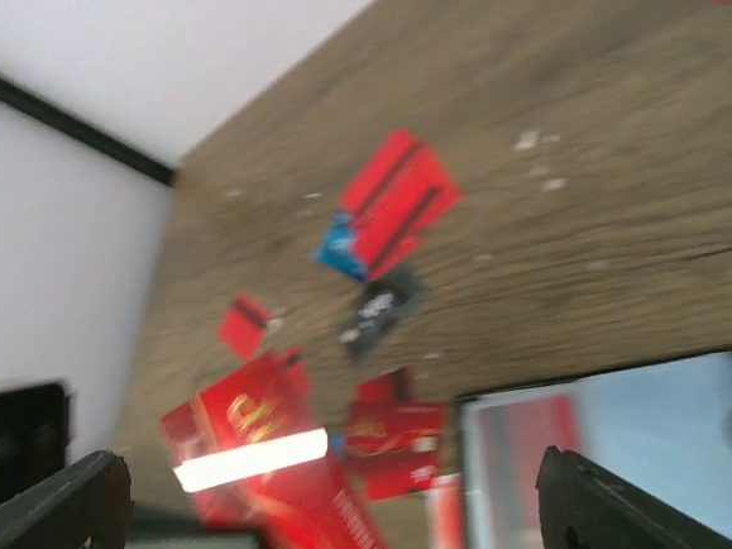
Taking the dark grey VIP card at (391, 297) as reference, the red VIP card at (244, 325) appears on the left side in the photo.
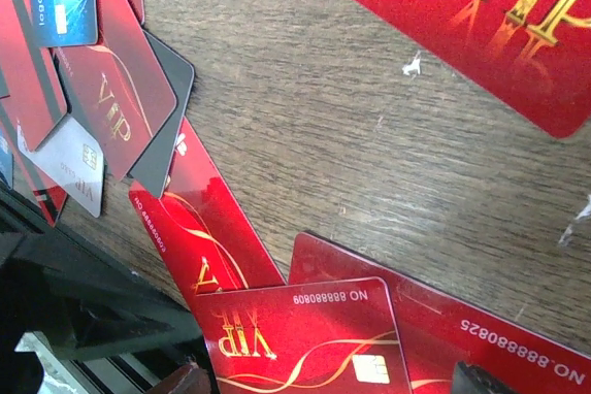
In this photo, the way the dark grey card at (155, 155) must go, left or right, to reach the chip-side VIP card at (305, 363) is right.
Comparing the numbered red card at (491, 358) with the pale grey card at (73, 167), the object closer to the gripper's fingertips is the numbered red card.
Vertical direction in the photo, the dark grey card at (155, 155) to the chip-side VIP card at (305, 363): down.
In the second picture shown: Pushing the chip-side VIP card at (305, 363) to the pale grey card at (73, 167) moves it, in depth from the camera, farther
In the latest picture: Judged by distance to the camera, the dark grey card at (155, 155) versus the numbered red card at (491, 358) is farther.
